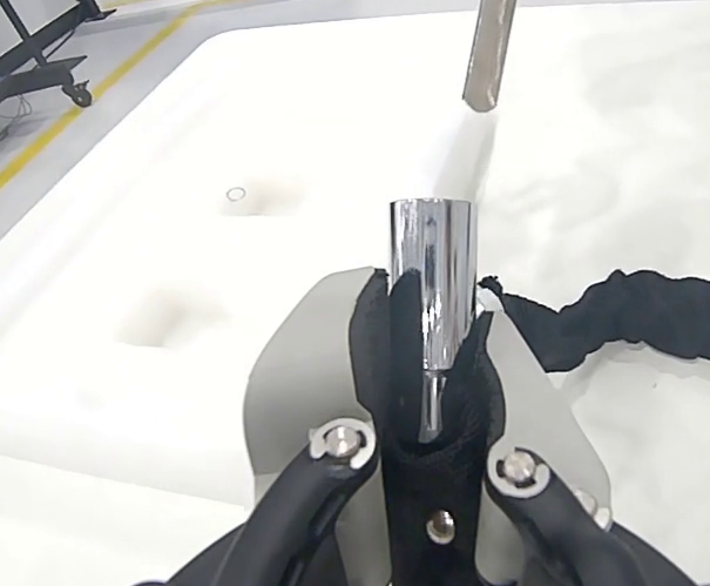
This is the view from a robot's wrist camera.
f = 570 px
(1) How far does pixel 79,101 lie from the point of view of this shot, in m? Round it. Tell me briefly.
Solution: The z-distance from the camera to pixel 79,101 is 2.45 m.
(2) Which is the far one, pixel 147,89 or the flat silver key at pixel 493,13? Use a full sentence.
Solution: Comparing pixel 147,89 with the flat silver key at pixel 493,13, the object at greater depth is pixel 147,89.
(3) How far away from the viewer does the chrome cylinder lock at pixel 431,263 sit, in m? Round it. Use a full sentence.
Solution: The chrome cylinder lock at pixel 431,263 appears at a camera distance of 0.12 m.
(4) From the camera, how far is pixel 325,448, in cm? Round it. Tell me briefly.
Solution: Pixel 325,448 appears at a camera distance of 9 cm.
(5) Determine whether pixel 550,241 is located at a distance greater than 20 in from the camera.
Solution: No.
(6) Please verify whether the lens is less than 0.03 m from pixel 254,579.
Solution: No.
